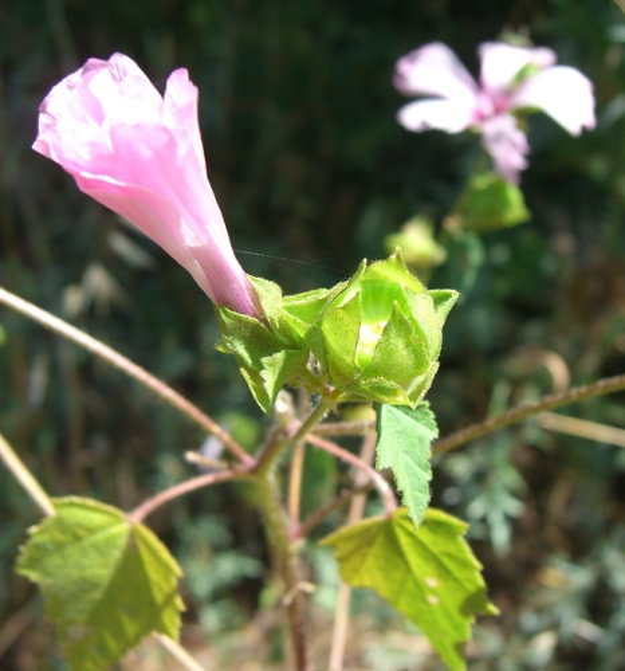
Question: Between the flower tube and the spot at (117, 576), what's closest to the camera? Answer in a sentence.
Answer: The flower tube is nearer the lens.

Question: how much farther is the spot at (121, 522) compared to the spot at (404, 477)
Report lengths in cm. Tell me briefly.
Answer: Roughly 3.6 centimeters.

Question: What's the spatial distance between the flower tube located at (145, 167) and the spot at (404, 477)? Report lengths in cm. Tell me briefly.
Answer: Best guess: 4.9 centimeters.

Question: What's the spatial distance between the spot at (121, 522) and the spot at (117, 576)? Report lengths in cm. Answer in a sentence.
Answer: I get 0.8 centimeters.

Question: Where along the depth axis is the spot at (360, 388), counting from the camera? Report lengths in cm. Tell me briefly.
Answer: Roughly 14.5 centimeters.

